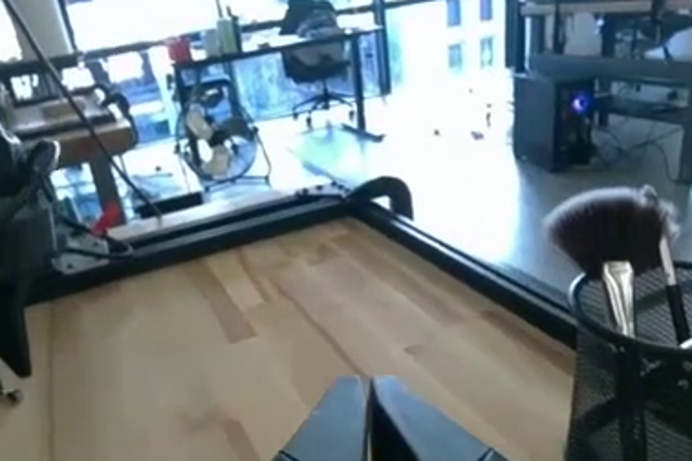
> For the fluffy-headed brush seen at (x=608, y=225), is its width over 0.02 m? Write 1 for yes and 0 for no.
1
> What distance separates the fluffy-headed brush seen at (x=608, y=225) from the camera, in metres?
About 0.303 m.
